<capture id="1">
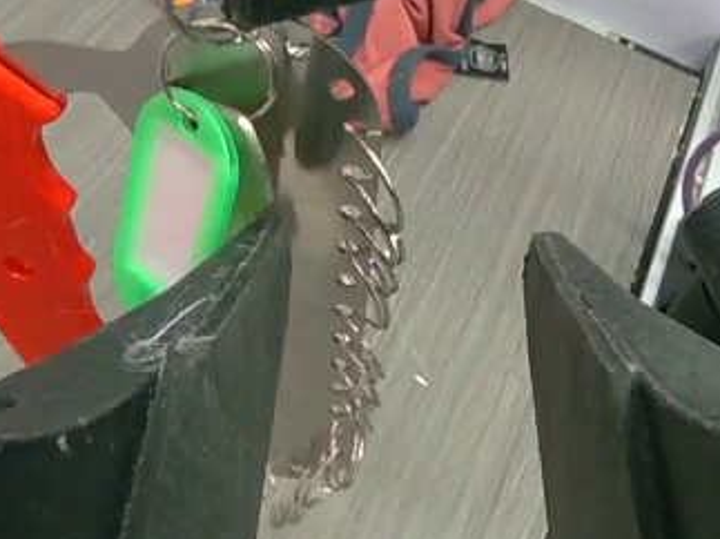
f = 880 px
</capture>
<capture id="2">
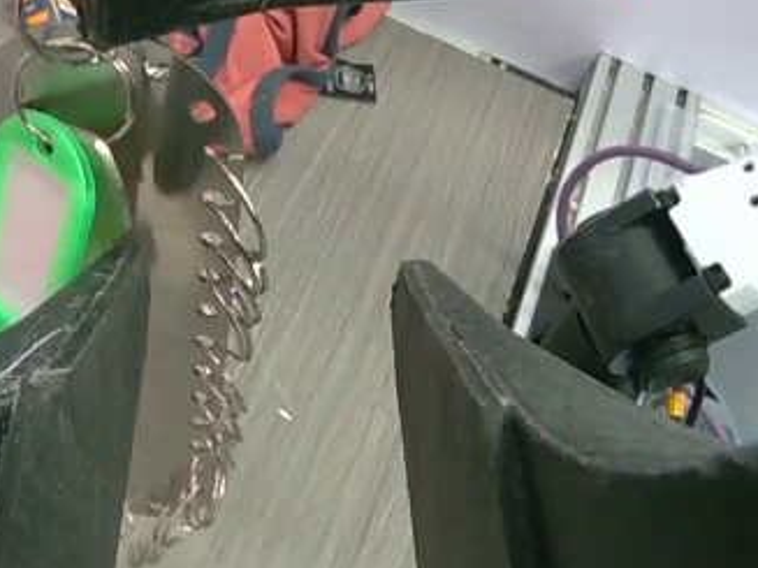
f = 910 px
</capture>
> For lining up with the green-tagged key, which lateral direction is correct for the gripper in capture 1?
left
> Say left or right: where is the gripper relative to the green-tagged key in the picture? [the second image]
right
